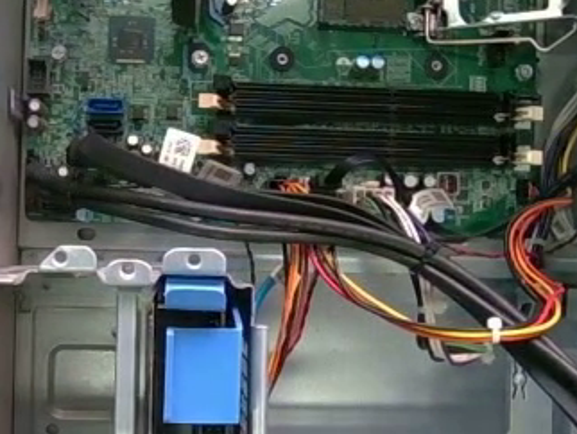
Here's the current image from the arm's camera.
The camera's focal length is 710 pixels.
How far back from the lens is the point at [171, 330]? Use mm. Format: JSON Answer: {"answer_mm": 189}
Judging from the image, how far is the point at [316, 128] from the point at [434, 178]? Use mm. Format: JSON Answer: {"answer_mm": 60}
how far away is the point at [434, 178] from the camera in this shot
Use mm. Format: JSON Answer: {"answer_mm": 344}
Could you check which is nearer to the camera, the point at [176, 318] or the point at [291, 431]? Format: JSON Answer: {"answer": "point at [176, 318]"}
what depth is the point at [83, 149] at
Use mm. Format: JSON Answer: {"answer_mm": 269}
